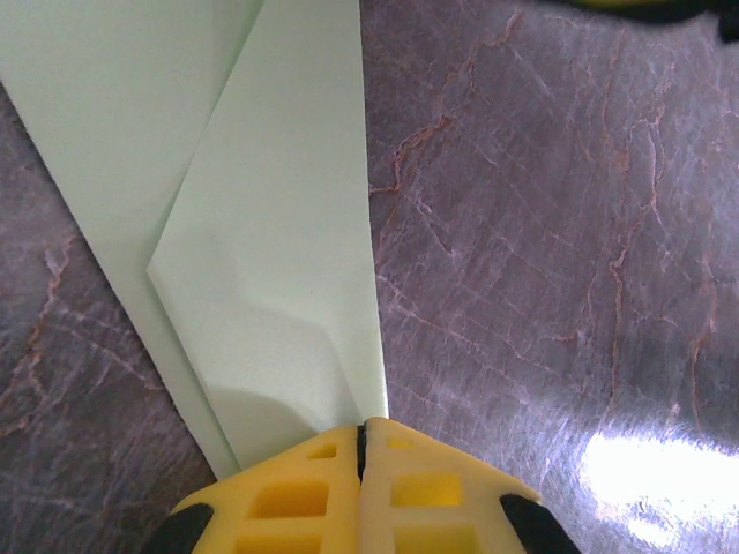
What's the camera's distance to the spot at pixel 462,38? 13.4 centimetres.
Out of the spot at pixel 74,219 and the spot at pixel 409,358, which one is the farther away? That would be the spot at pixel 409,358.
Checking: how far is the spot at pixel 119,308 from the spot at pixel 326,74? Just about 6.7 centimetres.
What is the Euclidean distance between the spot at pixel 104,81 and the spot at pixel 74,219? Roughly 2.5 centimetres in a straight line.
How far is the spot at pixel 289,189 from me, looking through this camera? That's 9.4 centimetres.
